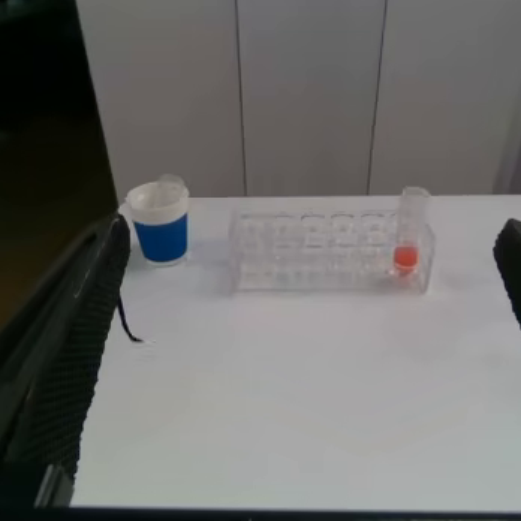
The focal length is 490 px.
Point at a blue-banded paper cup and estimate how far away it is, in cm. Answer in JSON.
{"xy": [157, 199], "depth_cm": 62.4}
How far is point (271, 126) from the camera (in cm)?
143.1
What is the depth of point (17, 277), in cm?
196.5
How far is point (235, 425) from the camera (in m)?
0.433
